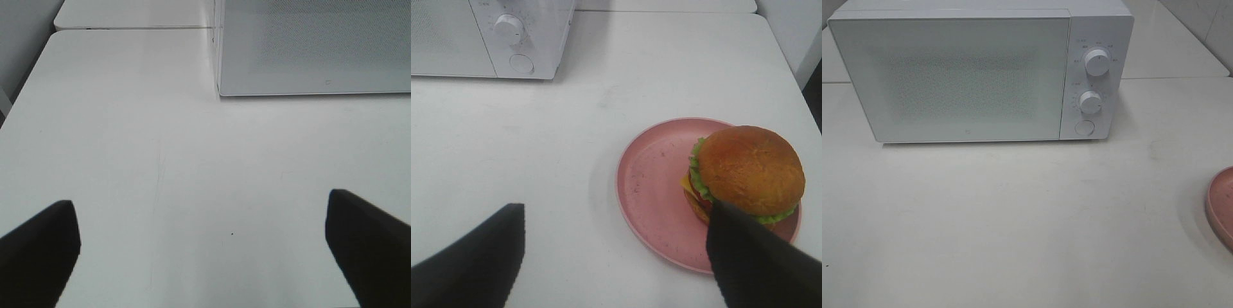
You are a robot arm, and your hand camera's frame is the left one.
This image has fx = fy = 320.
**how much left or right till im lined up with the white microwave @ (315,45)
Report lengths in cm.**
16.6 to the right

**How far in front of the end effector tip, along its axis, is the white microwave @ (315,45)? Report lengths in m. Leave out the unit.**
0.376

